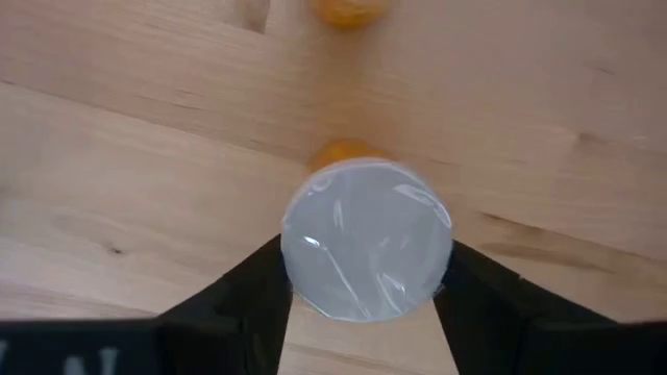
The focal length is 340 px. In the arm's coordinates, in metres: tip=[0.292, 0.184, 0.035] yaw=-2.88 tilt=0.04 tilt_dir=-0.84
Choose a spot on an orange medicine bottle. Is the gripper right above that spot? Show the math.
Orange medicine bottle: pixel (368, 239)
Going straight down, the gripper lands at: (362, 243)
Offset right in the image ≈ 0.000 m
Offset up in the image ≈ 0.012 m
Image right, in the arm's axes = (cos(yaw), sin(yaw)) = (cos(-2.88), sin(-2.88)) = (-0.966, -0.259)
Image up, in the arm's axes = (-sin(yaw), cos(yaw)) = (0.259, -0.966)
Move = offset right × image right + offset up × image up = 0.000 × (-0.966, -0.259) + 0.012 × (0.259, -0.966) = (0.003, -0.012) m
Goal = tip + move = (0.292, 0.184) + (0.003, -0.012) = (0.295, 0.172) m
Distance to move = √(0.003² + (-0.012)²) = 0.012 m
Lined up (within 0.02 m)? 0.012 < 0.02, so yes
